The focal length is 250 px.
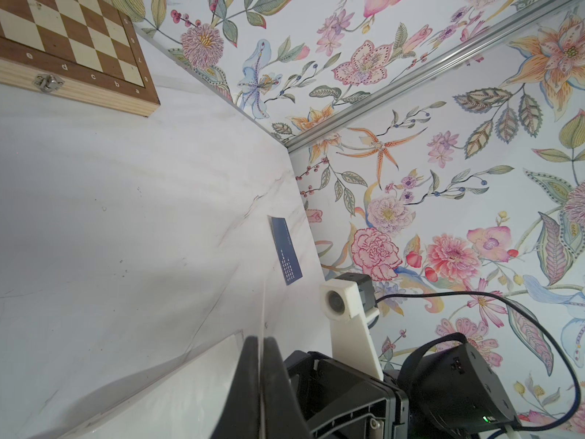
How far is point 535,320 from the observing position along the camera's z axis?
0.633 meters

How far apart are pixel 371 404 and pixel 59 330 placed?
0.236 m

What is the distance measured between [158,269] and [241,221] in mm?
197

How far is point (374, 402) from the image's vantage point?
0.185 m

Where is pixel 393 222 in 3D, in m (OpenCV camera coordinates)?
(0.294, 0.008, 0.769)

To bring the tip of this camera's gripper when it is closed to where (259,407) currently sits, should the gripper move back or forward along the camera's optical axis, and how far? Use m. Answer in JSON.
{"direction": "back", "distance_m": 0.026}

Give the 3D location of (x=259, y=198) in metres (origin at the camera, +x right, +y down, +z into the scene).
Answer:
(-0.076, -0.045, 0.539)

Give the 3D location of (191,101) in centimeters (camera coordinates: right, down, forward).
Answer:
(-18.3, -19.7, 41.9)

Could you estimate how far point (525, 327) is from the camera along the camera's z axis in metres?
0.643

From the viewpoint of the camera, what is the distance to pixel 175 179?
1.070ft

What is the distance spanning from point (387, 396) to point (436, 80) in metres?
0.826

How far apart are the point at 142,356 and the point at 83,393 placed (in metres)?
0.050

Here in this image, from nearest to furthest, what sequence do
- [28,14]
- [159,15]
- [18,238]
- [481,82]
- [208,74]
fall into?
[18,238]
[28,14]
[159,15]
[208,74]
[481,82]

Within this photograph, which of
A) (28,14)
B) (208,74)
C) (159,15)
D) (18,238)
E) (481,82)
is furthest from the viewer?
(481,82)

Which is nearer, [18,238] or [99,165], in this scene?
[18,238]

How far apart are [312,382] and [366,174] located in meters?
0.669

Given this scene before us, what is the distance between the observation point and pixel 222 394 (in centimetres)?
28.5

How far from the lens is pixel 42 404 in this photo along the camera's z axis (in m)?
0.152

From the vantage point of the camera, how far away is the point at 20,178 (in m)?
0.173

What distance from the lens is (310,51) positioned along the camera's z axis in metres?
0.576

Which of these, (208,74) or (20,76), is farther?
(208,74)

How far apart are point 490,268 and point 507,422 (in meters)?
0.562

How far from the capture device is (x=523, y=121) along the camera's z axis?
2.202ft

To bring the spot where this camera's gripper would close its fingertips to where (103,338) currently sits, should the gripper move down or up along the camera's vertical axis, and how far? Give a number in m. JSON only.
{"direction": "down", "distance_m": 0.046}

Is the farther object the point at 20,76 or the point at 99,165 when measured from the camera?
the point at 99,165

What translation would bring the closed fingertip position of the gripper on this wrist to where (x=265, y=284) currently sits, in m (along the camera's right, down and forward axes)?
(-0.041, 0.062, 0.356)

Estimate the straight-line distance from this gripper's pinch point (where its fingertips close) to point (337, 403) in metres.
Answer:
0.119
